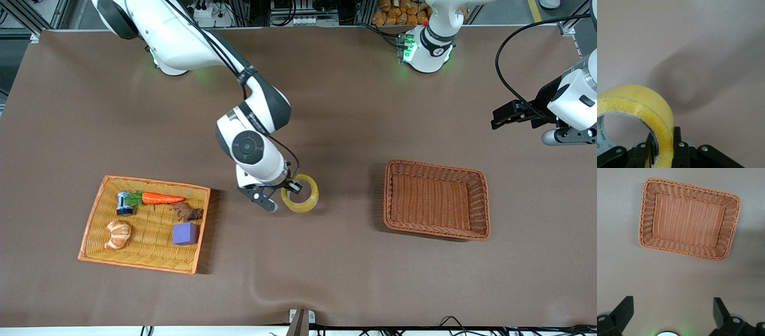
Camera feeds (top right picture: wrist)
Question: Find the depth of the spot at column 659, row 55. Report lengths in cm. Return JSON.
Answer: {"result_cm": 25.3}

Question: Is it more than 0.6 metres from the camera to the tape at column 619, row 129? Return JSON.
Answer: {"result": false}

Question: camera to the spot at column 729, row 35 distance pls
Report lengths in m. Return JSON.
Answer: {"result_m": 0.236}

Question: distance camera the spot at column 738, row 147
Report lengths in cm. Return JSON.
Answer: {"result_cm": 28.5}

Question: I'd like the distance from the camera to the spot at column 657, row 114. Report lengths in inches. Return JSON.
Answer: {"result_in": 4.7}

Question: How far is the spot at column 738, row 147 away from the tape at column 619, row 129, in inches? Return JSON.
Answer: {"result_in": 10.5}

